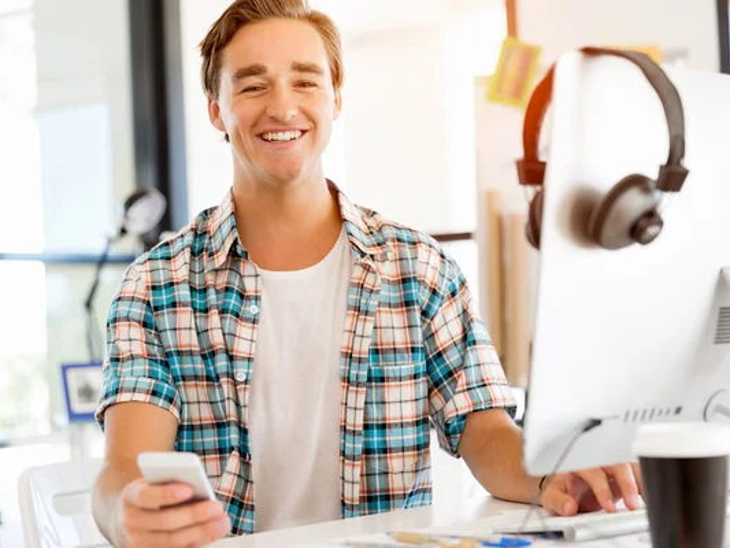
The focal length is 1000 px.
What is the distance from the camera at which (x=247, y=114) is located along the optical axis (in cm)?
157

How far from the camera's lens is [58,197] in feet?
10.8

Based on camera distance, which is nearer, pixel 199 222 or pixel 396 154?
pixel 199 222

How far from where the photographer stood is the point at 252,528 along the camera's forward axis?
56.2 inches

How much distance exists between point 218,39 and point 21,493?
2.50 ft

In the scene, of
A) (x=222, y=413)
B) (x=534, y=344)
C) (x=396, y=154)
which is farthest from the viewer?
(x=396, y=154)

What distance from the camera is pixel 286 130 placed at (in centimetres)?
158

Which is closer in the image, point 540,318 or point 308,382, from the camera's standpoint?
point 540,318

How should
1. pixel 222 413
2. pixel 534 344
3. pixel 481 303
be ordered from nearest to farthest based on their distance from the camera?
pixel 534 344, pixel 222 413, pixel 481 303

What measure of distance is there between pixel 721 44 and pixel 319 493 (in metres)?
1.86

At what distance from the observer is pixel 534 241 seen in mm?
832

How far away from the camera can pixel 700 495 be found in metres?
0.73

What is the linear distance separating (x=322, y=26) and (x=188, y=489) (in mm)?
1032

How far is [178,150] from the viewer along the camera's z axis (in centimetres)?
374

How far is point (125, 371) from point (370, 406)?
14.4 inches

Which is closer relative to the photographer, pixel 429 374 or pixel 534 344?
pixel 534 344

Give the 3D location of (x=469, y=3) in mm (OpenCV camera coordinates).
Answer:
(352, -915, 3376)

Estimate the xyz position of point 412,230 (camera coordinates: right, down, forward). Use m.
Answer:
(0.08, -0.07, 1.59)

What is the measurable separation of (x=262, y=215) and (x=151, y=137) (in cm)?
229

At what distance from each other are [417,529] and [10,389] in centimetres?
233

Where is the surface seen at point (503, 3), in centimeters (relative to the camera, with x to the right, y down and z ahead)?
(45, -88, 324)

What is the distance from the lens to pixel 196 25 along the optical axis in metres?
3.73

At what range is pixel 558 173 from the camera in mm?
761
